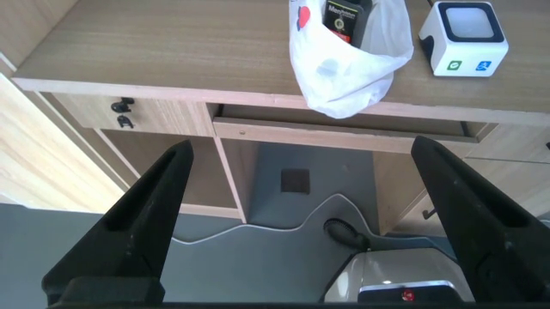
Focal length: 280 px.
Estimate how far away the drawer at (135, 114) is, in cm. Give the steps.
Real size: about 27.4 cm
Endpoints: (68, 110), (211, 119)
Size in pixels = sqrt((211 - 68)^2 + (119 - 110)^2) = 143 px
Depth = focal length * real size / size in pixels = 280 * 27.4 / 143 = 53.7 cm
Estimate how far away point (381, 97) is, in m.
0.396
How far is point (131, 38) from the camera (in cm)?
50.3
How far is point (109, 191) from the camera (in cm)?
77.7
